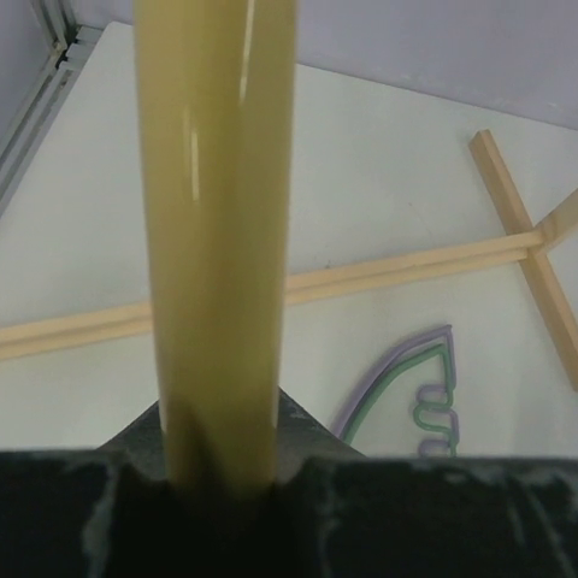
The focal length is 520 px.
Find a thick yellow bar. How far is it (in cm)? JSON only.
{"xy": [213, 45], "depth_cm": 5.1}
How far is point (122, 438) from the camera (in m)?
0.08
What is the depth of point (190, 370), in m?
0.06
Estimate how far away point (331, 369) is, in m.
0.46
